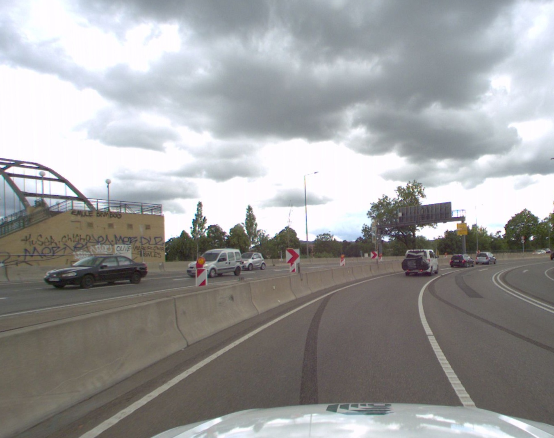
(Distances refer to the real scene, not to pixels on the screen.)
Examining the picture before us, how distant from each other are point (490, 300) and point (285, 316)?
7493mm

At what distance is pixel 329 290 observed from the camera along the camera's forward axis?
652 inches

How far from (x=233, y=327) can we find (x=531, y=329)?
627cm

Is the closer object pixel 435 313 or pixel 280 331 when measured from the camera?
pixel 280 331

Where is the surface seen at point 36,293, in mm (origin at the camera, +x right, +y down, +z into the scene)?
(-8844, 2875, 17008)

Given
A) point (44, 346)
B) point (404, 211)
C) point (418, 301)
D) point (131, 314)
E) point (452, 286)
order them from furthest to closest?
point (404, 211), point (452, 286), point (418, 301), point (131, 314), point (44, 346)

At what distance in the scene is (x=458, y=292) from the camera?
1513 cm

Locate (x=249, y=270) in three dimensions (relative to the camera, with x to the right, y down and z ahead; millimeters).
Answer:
(-1920, 4242, 33374)

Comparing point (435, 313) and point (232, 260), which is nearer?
point (435, 313)

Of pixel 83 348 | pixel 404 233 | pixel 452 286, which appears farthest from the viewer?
pixel 404 233

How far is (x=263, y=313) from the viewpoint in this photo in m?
10.5

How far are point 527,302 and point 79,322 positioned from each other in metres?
12.5

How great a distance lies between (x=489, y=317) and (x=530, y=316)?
111 cm

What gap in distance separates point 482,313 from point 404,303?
2713mm

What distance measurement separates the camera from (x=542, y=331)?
706 centimetres

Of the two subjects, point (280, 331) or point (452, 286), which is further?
point (452, 286)

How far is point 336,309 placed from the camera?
1082 cm

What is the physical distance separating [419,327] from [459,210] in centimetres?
4985

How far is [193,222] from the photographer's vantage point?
132ft

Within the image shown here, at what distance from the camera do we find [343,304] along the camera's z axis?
11.9 meters

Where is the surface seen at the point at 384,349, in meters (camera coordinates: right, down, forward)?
(1.77, 2.10, 6.16)

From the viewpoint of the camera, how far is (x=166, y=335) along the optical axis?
21.4 feet

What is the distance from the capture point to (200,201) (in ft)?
135
